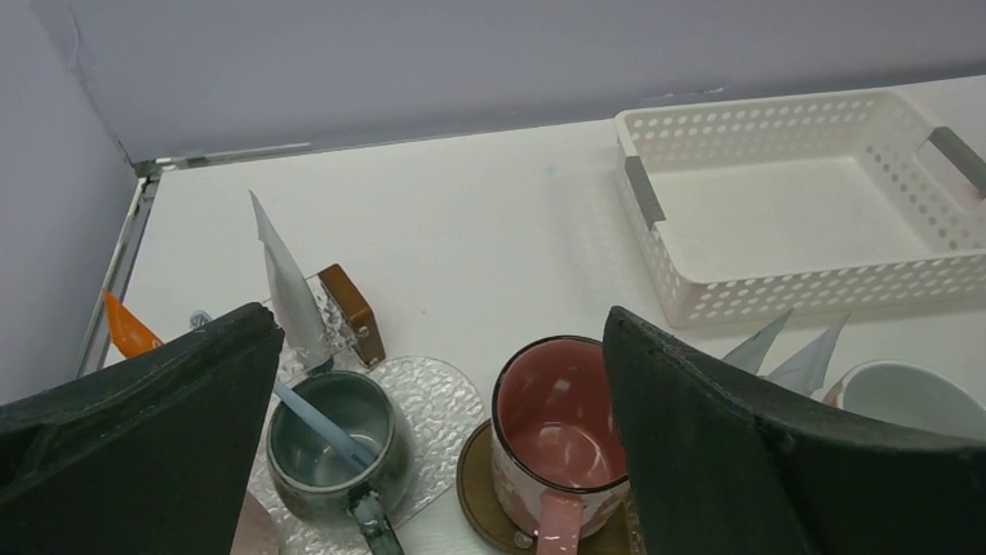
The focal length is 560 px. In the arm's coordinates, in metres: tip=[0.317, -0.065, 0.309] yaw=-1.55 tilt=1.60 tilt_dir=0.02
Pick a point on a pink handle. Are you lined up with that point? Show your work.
Pink handle: at (563, 506)
Going straight down, the gripper lands: below the picture
Error right in the picture ≈ 0.048 m
Error up in the picture ≈ -0.002 m
Picture right, in the arm's axes = (cos(yaw), sin(yaw)) = (cos(-1.55), sin(-1.55)) = (0.021, -1.000)
Picture up, in the arm's axes = (-sin(yaw), cos(yaw)) = (1.000, 0.021)
Move = error right × picture right + error up × picture up = 0.048 × (0.021, -1.000) + (-0.002) × (1.000, 0.021) = (-0.001, -0.048) m
Goal = tip + move = (0.317, -0.065) + (-0.001, -0.048) = (0.316, -0.113) m
Length of the move = √((-0.001)² + (-0.048)²) = 0.048 m
Lined up (within 0.02 m)? 0.048 ≥ 0.02, so no
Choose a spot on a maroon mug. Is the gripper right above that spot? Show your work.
Maroon mug: at (559, 458)
Going straight down, the gripper lands: below the picture
Error right in the picture ≈ 0.059 m
Error up in the picture ≈ 0.055 m
Picture right, in the arm's axes = (cos(yaw), sin(yaw)) = (cos(-1.55), sin(-1.55)) = (0.021, -1.000)
Picture up, in the arm's axes = (-sin(yaw), cos(yaw)) = (1.000, 0.021)
Move = error right × picture right + error up × picture up = 0.059 × (0.021, -1.000) + 0.055 × (1.000, 0.021) = (0.056, -0.058) m
Goal = tip + move = (0.317, -0.065) + (0.056, -0.058) = (0.373, -0.123) m
Length of the move = √(0.056² + (-0.058)²) = 0.081 m
Lined up (within 0.02 m)? 0.081 ≥ 0.02, so no
